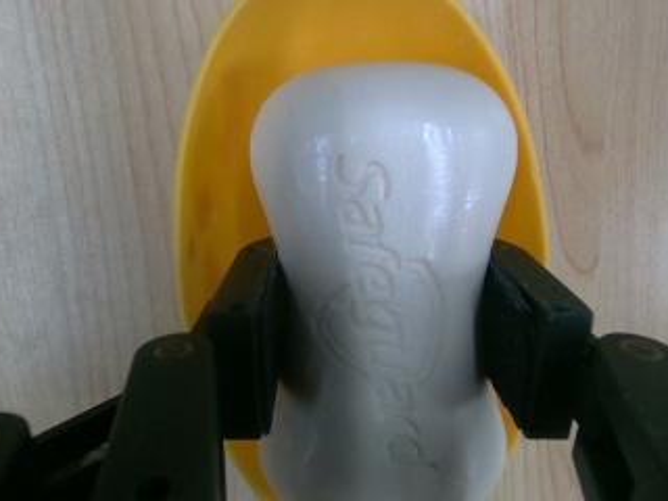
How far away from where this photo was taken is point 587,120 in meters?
0.147

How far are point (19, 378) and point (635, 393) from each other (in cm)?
16.3

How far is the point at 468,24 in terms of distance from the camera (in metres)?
0.128

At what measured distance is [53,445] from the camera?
62 mm

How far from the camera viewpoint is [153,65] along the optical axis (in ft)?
0.434

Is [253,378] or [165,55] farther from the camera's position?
[165,55]

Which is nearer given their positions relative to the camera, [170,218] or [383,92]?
[383,92]

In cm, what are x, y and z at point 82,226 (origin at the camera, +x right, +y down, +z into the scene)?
(-7.6, -0.7, 13.7)

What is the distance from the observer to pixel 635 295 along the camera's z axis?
0.160 m

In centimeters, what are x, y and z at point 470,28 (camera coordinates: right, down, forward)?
(3.9, -6.4, 12.9)

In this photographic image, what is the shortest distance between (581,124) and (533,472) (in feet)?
0.416

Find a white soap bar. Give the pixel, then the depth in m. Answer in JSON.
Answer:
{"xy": [378, 301], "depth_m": 0.075}

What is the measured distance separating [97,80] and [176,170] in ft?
0.112

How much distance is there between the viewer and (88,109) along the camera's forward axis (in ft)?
0.434

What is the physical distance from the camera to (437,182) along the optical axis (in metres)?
0.073

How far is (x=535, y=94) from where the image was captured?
0.474 ft

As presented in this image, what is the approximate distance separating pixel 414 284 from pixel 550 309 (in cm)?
2.1

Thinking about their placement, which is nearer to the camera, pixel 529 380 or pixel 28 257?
pixel 529 380

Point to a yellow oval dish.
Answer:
(211, 209)
